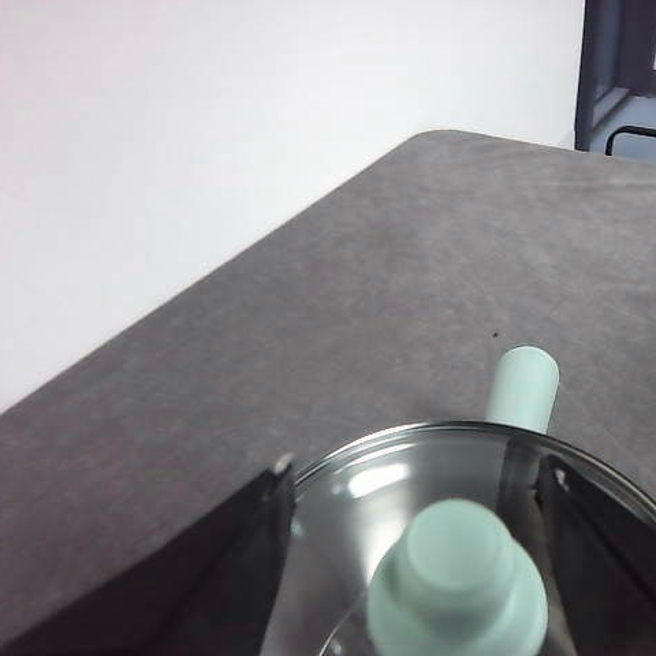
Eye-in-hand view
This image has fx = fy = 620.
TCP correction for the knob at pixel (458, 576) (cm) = right: 0.9, then down: 4.3
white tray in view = false
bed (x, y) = bed not visible
